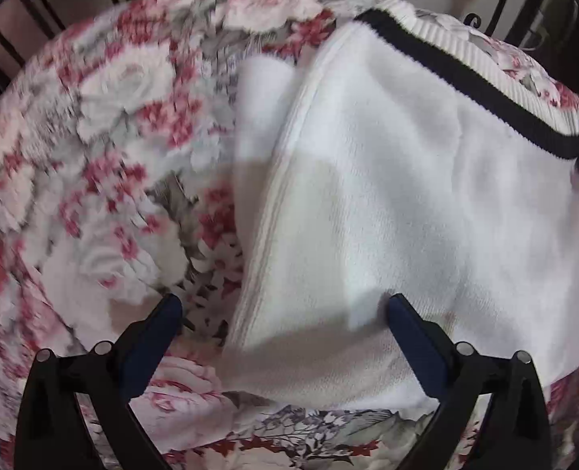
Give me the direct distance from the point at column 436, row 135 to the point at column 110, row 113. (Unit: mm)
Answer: roughly 229 mm
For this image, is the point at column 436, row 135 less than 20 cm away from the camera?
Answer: yes
